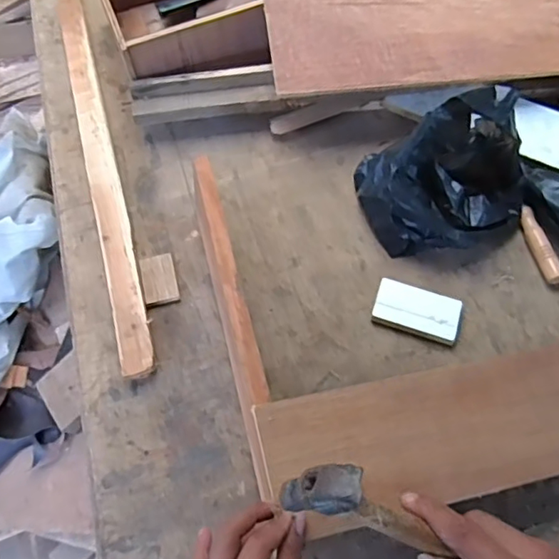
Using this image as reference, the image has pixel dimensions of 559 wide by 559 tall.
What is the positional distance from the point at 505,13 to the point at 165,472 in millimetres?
758

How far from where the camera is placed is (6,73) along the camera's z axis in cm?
134.4

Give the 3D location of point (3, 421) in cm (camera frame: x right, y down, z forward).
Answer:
(-48.2, 24.7, 96.0)

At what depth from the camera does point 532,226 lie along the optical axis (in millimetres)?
719

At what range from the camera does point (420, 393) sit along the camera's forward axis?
54.2cm

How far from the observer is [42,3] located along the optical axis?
0.96 meters

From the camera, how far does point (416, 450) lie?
0.52 m

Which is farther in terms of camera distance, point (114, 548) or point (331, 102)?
point (331, 102)

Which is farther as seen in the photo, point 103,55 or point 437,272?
point 103,55

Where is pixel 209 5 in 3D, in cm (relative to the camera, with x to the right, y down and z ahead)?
(-11.5, -45.0, 90.4)

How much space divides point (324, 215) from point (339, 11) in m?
0.29

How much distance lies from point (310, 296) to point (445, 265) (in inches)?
7.20

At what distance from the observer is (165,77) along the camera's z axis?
77.4cm

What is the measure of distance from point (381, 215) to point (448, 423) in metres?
0.28

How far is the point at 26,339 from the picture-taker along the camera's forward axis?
1037 mm

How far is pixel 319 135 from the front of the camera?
0.82 metres

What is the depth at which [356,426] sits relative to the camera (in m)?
0.52

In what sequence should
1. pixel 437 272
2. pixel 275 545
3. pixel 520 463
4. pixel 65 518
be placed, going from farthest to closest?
pixel 65 518, pixel 437 272, pixel 520 463, pixel 275 545

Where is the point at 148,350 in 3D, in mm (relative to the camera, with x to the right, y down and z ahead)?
(-154, 83, 647)

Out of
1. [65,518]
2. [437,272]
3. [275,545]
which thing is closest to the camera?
[275,545]

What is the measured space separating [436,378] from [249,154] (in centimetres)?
42.7

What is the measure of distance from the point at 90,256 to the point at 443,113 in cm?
48.0

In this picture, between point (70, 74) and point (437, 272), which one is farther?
point (70, 74)
